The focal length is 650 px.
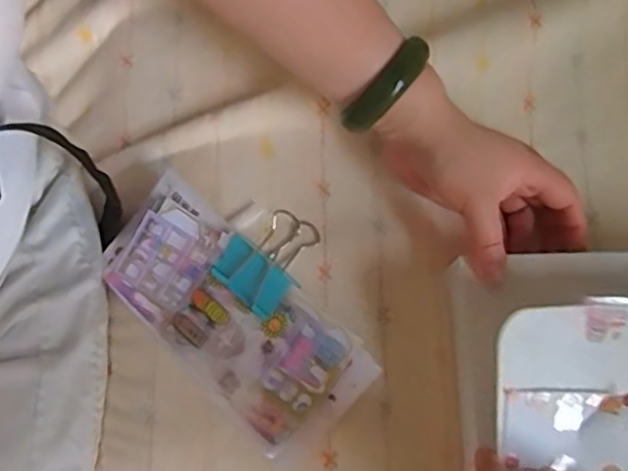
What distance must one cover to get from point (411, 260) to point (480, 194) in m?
0.072

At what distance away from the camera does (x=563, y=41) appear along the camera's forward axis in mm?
491

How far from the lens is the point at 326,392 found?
41.3cm

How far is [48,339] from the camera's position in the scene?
15.57 inches

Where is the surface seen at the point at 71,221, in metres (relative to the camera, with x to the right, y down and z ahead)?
(-0.162, -0.009, 0.436)

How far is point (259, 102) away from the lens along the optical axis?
474 mm

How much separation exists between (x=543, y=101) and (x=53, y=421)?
0.401m

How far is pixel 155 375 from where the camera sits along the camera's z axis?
1.422 ft

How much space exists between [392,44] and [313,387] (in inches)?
8.57

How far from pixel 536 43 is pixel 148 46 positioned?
0.950 ft

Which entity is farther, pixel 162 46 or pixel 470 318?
pixel 162 46

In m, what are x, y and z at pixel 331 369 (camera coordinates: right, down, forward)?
(0.011, 0.085, 0.413)

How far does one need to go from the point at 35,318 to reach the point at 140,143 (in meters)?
0.152

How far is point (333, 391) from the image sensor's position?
41.2 cm

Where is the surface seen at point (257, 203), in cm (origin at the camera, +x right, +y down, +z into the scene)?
(-4.0, -2.3, 46.6)

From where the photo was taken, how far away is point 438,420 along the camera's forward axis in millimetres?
420

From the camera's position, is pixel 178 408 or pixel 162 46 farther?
pixel 162 46

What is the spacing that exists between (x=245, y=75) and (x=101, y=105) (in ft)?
0.380

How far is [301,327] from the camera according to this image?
420 millimetres

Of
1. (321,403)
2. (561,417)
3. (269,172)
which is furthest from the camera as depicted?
(269,172)

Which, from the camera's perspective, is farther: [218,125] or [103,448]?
[218,125]

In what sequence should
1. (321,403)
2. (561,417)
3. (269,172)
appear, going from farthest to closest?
1. (269,172)
2. (321,403)
3. (561,417)

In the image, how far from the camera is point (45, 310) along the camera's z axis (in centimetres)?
39.6
